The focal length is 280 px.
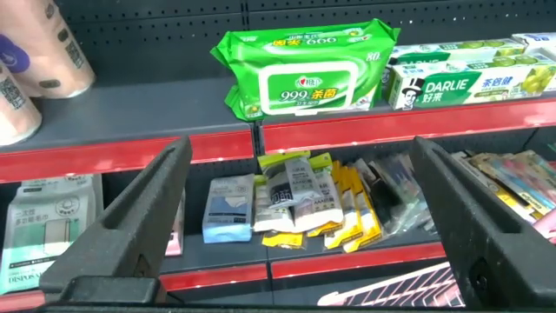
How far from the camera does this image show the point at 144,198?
0.089 metres

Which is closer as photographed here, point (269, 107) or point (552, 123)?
point (269, 107)

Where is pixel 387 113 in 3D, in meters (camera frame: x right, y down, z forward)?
(0.157, -0.061, 0.401)

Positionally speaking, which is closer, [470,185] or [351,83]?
[470,185]

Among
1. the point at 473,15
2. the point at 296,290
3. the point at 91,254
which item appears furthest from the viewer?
the point at 296,290

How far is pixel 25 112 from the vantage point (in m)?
0.366

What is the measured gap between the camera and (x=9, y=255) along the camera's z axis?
639 mm

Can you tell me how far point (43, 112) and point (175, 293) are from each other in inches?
19.89

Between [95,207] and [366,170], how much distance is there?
0.756 metres

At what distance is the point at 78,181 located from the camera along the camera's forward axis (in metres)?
0.716

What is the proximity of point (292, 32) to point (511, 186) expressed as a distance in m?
0.819

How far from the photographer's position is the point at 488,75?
1.292 ft

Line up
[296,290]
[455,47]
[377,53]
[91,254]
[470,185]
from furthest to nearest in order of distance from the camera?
[296,290] → [455,47] → [377,53] → [470,185] → [91,254]

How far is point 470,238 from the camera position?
0.084 meters

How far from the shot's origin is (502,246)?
0.233 ft

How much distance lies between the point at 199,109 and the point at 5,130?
0.779 ft

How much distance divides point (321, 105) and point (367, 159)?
0.581 metres

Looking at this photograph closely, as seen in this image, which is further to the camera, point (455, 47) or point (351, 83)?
point (455, 47)

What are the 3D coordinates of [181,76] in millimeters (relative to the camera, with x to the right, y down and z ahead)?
(-166, -138, 484)

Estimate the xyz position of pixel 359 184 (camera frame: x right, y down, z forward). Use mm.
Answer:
(234, 82, 813)

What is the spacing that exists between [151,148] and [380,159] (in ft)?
2.366

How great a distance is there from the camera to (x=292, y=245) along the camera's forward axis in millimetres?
727

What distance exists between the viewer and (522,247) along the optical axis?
7.1 cm
